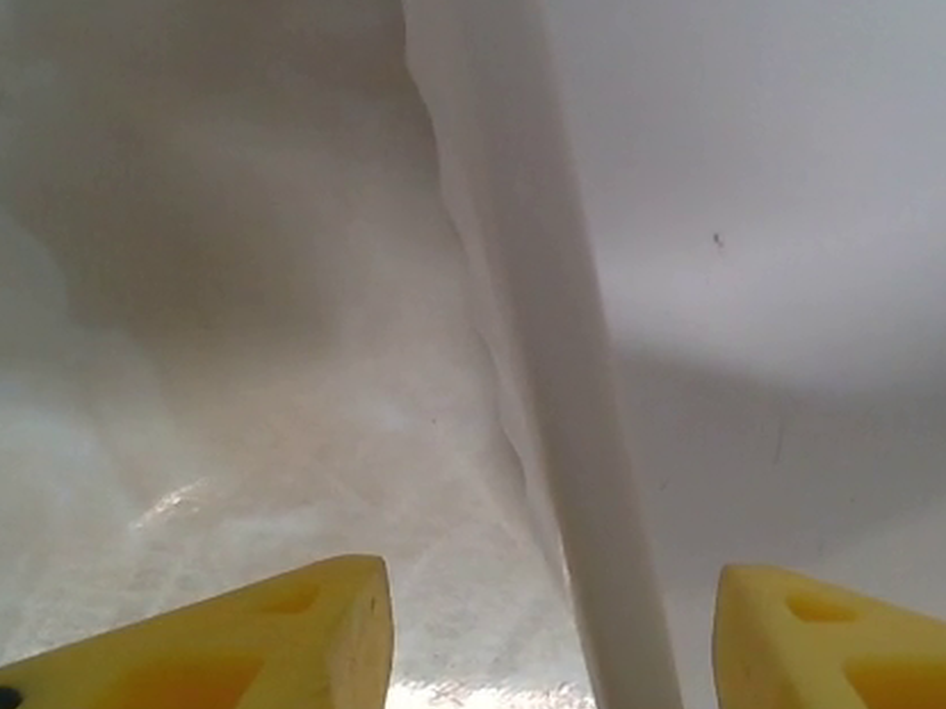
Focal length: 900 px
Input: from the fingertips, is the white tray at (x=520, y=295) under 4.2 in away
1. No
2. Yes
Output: 2
